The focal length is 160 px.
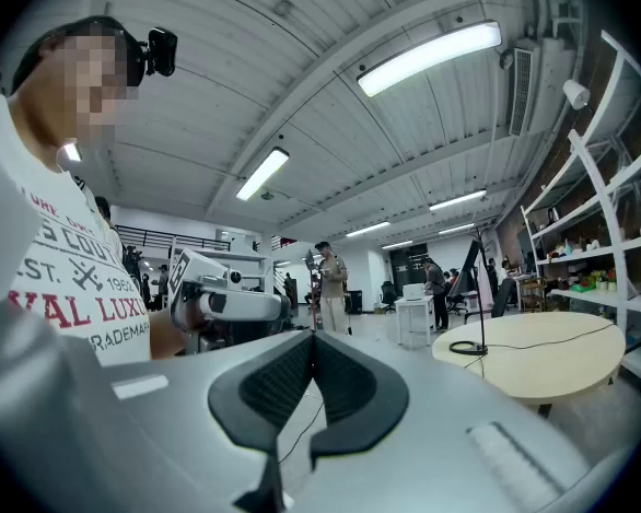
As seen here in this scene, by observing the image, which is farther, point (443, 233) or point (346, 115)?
point (443, 233)

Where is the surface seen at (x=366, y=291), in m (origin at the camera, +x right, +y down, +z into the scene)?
(1.573, 1.186, 5.426)

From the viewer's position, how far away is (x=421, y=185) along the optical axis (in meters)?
2.851

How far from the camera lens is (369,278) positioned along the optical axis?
17.667ft

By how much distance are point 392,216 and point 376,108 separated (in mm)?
3336

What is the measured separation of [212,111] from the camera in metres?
1.131

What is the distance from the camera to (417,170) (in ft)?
6.888

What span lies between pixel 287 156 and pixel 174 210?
110.34 inches

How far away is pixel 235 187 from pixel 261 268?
1.946 metres

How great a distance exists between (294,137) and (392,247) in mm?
4944

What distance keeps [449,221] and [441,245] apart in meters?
0.902

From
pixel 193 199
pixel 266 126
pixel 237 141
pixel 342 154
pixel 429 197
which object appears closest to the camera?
pixel 266 126

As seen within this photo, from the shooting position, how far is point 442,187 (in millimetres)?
2883

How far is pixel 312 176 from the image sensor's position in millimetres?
2524

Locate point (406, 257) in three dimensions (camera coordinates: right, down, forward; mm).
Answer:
(3037, 50, 5480)

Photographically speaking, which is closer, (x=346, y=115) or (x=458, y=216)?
(x=346, y=115)

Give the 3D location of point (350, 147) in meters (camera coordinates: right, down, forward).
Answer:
(0.411, -1.457, 1.936)

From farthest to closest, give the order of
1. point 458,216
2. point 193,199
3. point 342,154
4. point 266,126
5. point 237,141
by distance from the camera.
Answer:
point 458,216 → point 193,199 → point 342,154 → point 237,141 → point 266,126

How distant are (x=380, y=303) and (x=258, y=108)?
5870mm

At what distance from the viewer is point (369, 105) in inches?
51.78

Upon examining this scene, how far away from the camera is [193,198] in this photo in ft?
8.533

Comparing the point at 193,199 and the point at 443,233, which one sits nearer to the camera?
the point at 193,199

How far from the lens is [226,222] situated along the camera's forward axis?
345.1cm
